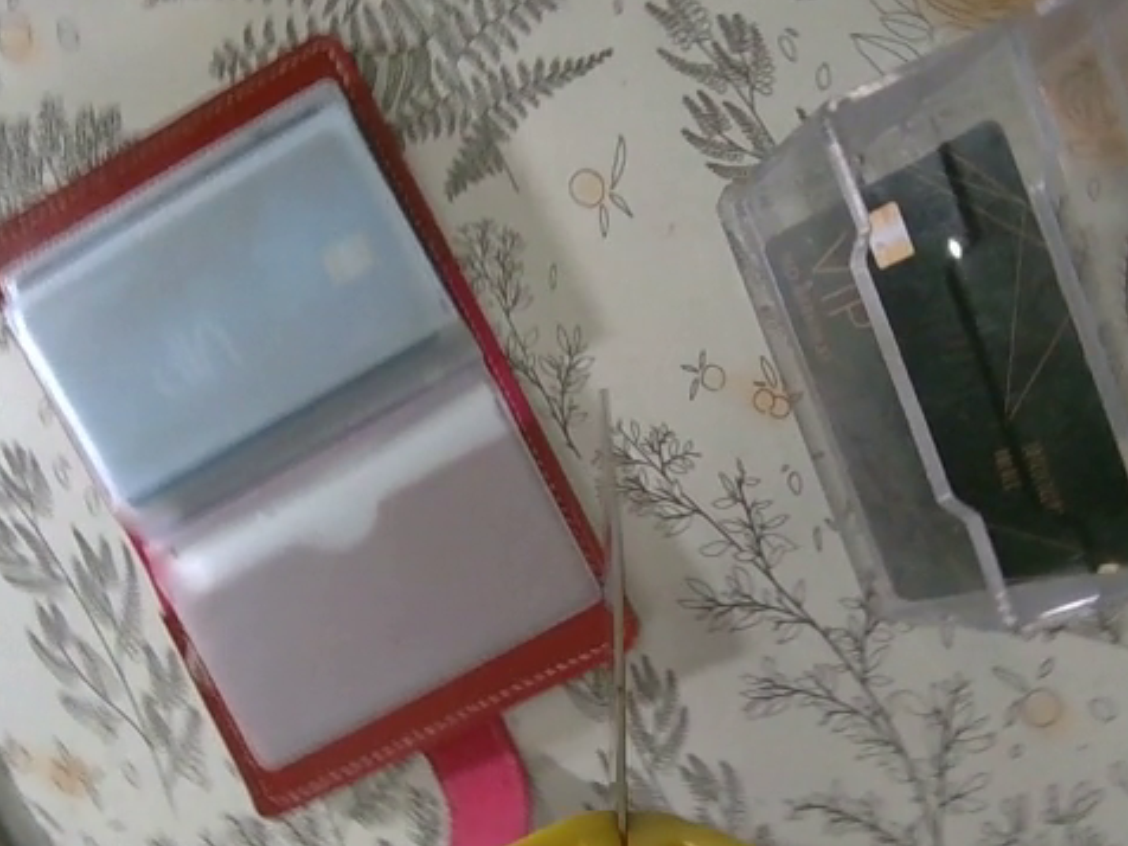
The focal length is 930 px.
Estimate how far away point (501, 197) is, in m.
0.21
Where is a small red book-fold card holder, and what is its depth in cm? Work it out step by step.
Pixel: (250, 323)
Edge pixels: (150, 136), (461, 732)
Apparent span = √((461 - 150)² + (732 - 136)²) = 672 px
Real span ≈ 15.7 cm
Depth = focal length · real span / apparent span = 930 · 15.7 / 672 = 21.7 cm
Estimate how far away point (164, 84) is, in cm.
21.9
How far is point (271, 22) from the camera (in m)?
0.21
